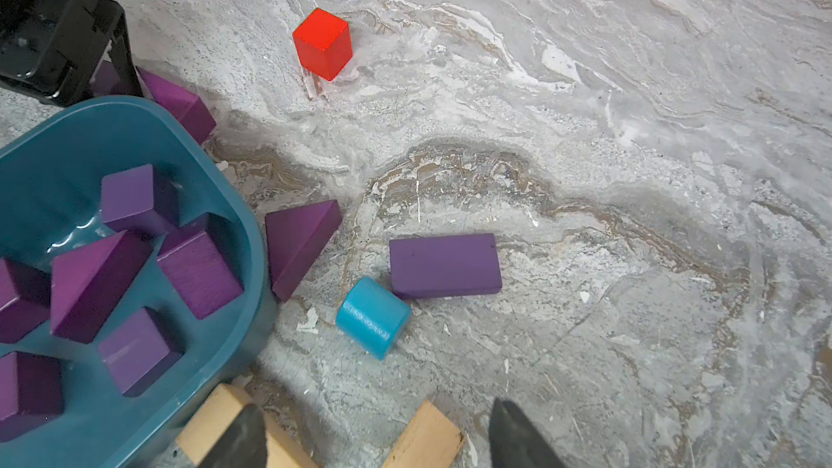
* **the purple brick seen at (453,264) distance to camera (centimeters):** 23.0
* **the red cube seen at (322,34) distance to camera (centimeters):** 29.2
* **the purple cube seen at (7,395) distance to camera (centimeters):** 19.8
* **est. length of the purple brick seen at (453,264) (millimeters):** 60
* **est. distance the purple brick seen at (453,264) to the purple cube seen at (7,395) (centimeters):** 22.9
